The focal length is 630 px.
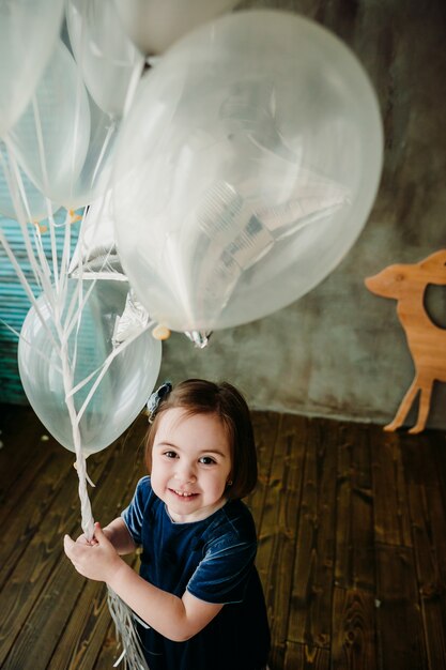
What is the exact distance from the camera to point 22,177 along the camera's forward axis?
1099 millimetres

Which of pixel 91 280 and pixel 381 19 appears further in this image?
pixel 381 19

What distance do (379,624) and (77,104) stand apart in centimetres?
160

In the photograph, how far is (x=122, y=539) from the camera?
1.23m

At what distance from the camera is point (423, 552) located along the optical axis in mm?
2057

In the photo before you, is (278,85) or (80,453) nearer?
(278,85)

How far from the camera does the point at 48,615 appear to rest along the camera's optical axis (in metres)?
1.82

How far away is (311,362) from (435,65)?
1.19m

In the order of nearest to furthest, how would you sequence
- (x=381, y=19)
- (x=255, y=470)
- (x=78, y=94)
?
(x=78, y=94) → (x=255, y=470) → (x=381, y=19)

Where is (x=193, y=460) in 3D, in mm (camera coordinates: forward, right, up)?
(1048, -50, -208)

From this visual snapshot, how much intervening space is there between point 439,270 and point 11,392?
1.86 meters

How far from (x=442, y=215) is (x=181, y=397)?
62.4 inches

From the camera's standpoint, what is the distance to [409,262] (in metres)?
2.40

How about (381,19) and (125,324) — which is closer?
(125,324)

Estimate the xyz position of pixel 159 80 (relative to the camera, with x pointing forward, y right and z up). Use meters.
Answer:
(0.71, -0.07, 0.29)

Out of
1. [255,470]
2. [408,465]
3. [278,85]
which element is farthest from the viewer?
[408,465]

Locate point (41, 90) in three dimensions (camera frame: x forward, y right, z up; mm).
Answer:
(935, -269, 362)

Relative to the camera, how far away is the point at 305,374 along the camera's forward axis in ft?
8.75

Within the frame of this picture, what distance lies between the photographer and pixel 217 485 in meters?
1.06

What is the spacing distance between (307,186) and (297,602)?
1502 mm

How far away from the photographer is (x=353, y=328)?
2537 millimetres

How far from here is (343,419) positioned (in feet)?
8.91

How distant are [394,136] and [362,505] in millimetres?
1305
